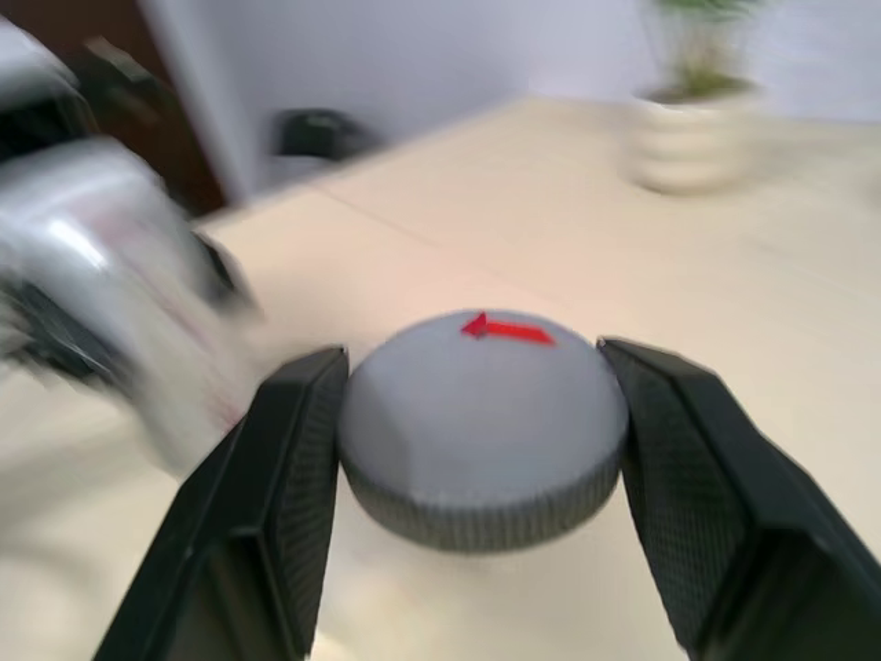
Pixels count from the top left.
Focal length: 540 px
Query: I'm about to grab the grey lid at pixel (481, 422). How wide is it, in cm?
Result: The grey lid at pixel (481, 422): about 4.5cm.
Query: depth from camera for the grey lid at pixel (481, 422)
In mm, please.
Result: The camera is 84mm from the grey lid at pixel (481, 422).
